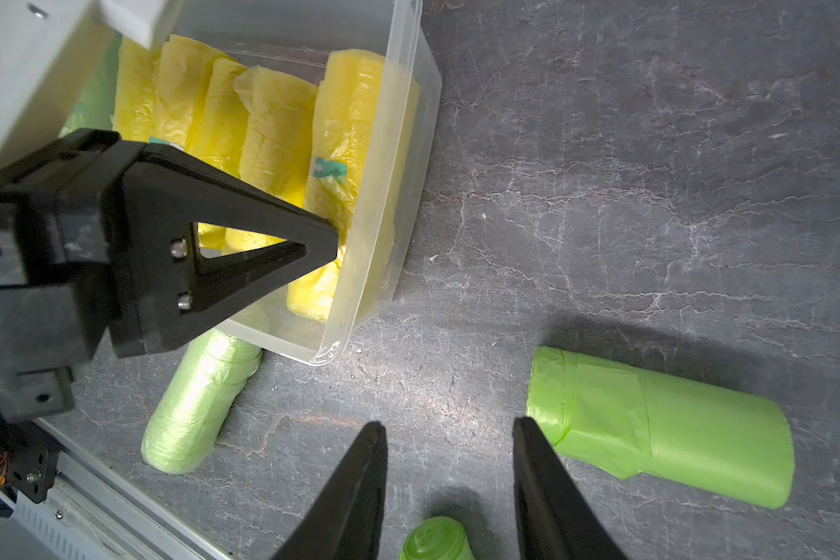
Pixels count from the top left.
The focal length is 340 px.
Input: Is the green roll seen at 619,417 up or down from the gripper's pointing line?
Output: down
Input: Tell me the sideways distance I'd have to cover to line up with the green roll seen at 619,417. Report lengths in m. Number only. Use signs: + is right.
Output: +0.091
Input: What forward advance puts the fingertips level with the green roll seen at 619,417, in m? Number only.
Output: 0.066
